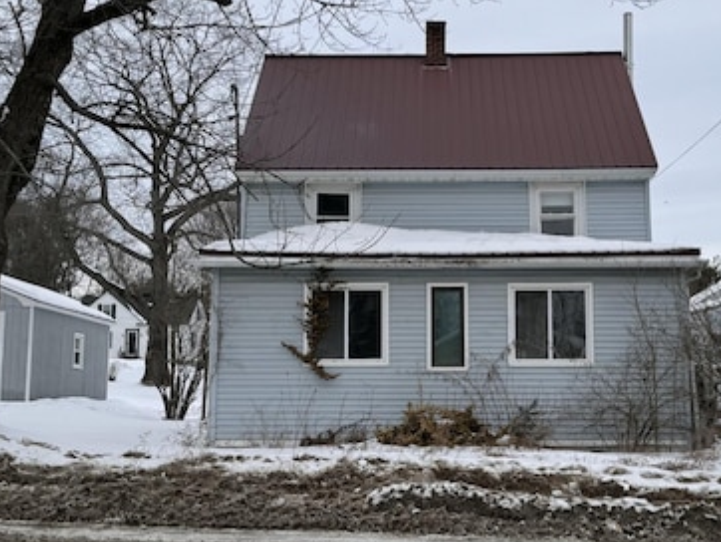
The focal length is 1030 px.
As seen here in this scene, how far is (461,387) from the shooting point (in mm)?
17687

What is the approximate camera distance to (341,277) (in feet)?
58.8

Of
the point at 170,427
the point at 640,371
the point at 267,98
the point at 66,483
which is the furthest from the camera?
the point at 267,98

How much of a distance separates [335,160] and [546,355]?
22.3 ft

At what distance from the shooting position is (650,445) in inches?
658

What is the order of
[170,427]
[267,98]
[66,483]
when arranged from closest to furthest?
1. [66,483]
2. [170,427]
3. [267,98]

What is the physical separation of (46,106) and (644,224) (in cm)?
1246

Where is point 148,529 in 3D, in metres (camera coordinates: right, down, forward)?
(-2.04, 2.49, 10.13)

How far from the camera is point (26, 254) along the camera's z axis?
5780 centimetres

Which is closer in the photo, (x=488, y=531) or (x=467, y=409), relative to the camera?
(x=488, y=531)

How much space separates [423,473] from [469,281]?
625cm

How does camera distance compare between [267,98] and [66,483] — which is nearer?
[66,483]

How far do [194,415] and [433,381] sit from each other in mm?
14907

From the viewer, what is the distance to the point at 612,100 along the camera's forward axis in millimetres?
23346

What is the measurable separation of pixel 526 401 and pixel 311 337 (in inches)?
151

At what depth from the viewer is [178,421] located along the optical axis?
2403 centimetres

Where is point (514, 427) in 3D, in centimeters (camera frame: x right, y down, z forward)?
(258, 261, 1713)

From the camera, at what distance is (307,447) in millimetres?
16626

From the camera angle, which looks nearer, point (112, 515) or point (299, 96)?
point (112, 515)

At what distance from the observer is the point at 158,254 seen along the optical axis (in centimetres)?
3631

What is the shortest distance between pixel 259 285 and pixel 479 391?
4.20 meters

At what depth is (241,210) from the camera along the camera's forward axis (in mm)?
21706

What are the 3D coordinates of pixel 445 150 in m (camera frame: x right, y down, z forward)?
(1.83, -2.60, 22.04)
